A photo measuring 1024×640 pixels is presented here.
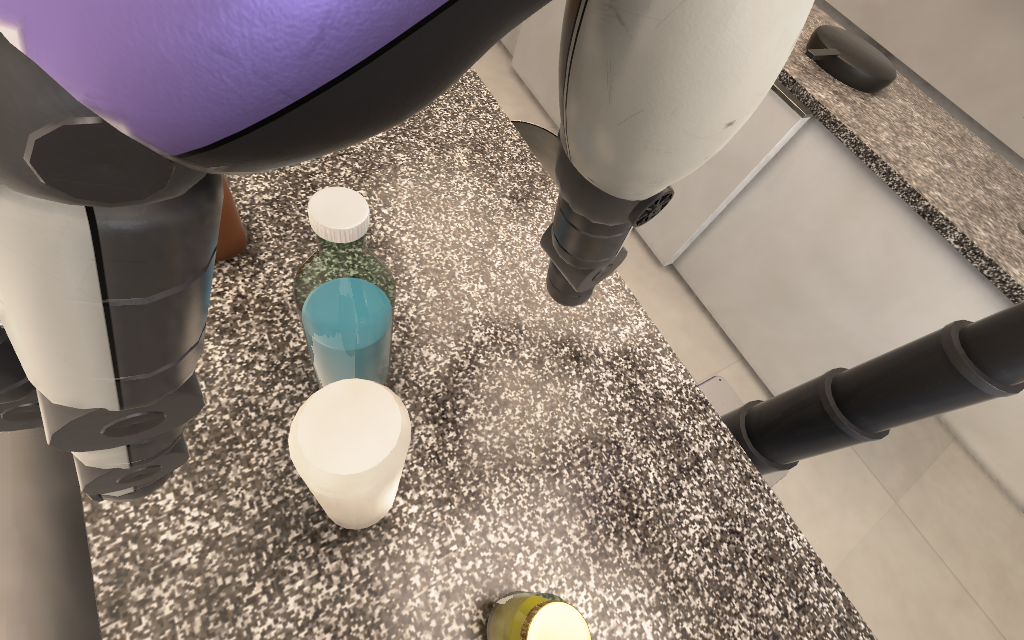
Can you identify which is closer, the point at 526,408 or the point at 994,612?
the point at 526,408

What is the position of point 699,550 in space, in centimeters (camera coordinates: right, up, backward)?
(24.6, -30.3, -57.1)

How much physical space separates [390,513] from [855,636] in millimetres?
624

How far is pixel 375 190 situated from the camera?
730 mm

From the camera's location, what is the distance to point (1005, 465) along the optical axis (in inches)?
78.20

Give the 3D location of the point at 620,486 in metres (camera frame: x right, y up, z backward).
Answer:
(0.146, -0.224, -0.586)

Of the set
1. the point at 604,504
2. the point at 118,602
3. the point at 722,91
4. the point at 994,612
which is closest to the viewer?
the point at 722,91

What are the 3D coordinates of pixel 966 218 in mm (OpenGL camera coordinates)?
(1339, 299, -1282)

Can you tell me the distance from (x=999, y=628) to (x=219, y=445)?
8.796 ft

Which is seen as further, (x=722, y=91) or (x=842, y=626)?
(x=842, y=626)

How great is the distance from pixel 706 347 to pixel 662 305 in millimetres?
269

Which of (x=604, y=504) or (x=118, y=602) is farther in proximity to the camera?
(x=604, y=504)

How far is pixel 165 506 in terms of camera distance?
0.445m

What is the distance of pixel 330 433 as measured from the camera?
0.913ft

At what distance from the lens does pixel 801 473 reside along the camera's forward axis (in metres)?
1.766

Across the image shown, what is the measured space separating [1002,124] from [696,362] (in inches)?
56.66

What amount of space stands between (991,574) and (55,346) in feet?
9.299

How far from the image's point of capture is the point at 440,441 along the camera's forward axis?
55.2 cm

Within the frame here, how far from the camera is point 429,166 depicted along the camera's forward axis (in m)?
0.792

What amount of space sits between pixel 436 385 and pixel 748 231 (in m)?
1.663

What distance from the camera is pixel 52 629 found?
473mm

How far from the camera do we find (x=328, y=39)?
0.043 meters

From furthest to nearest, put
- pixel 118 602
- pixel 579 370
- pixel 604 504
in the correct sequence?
pixel 579 370 → pixel 604 504 → pixel 118 602
